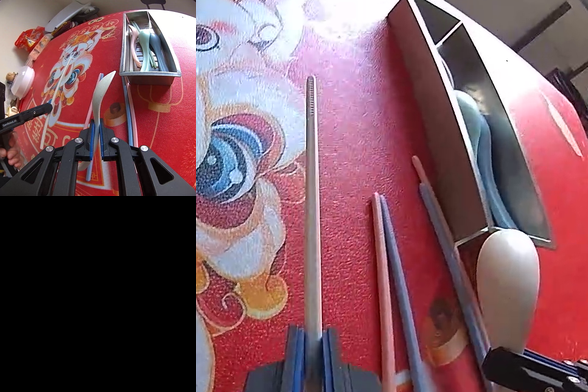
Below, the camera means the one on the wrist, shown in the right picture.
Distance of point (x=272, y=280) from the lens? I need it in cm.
17.1 cm.
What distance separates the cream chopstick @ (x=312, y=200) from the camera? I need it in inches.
5.8 in.
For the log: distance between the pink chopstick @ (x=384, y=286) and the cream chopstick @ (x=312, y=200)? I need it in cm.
8.3 cm.
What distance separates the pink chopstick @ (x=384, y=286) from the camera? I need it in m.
0.208 m.
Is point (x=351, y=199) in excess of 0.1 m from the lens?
Yep.
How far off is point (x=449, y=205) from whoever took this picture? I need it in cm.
27.4 cm.
